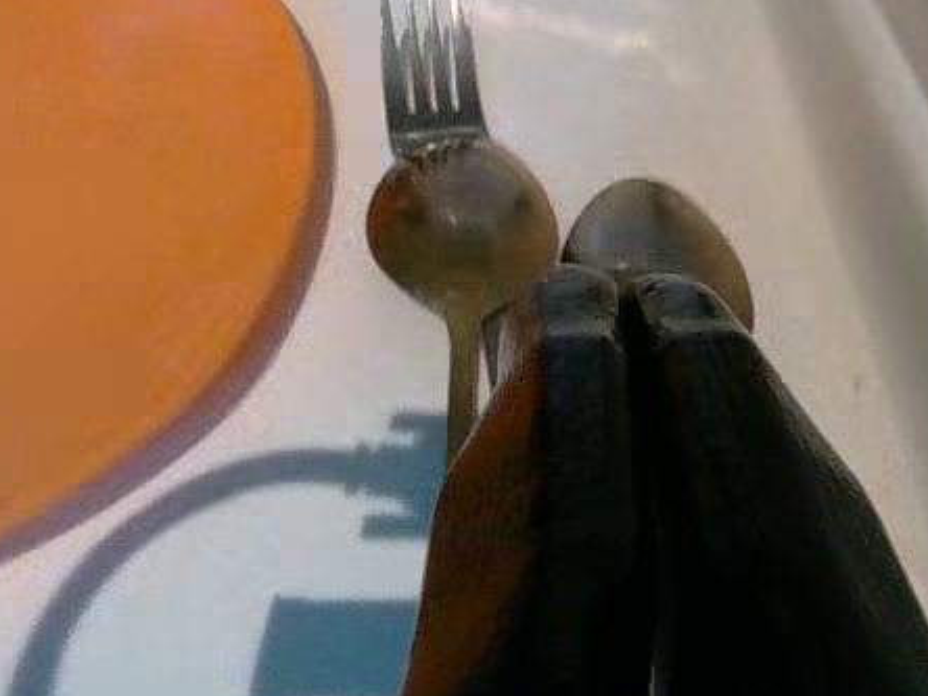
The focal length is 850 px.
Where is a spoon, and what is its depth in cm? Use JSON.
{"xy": [638, 228], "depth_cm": 20.3}
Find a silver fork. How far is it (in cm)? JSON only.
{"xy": [429, 72], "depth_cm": 24.2}
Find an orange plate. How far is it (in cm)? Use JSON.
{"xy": [99, 97], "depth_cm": 21.3}
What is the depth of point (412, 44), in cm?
25.2
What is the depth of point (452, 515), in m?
0.07
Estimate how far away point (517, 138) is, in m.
0.23
